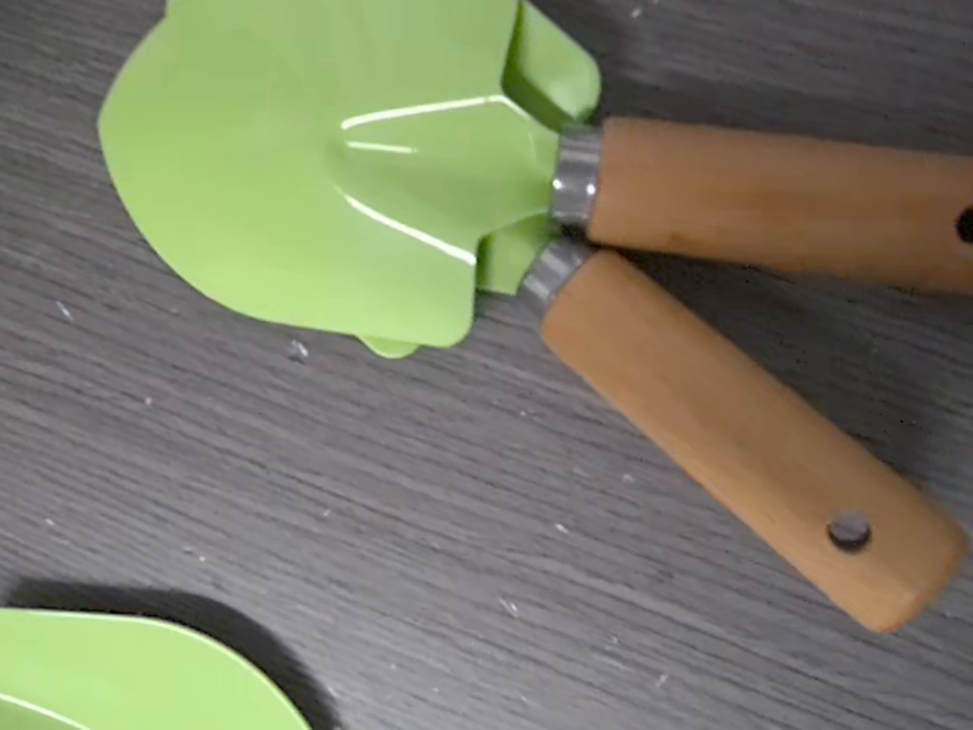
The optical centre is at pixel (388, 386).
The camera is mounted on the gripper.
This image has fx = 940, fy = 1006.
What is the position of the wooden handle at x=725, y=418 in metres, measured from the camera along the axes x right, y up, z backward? (0.065, -0.004, -0.166)
